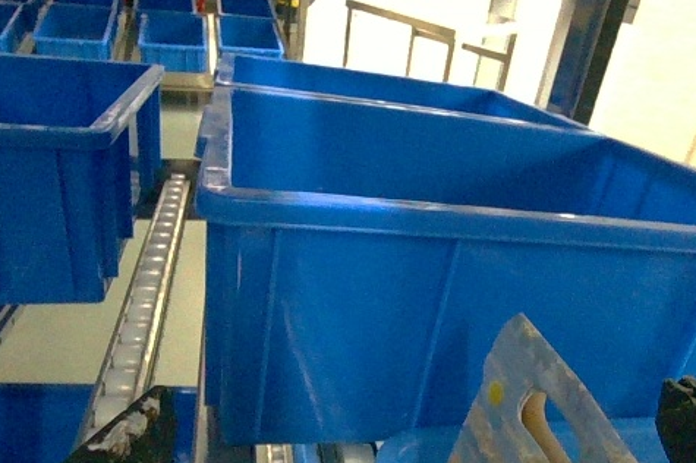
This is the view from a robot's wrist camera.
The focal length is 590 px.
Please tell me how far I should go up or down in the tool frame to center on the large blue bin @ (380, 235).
7.1 centimeters down
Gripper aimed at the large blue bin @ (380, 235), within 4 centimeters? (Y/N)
N
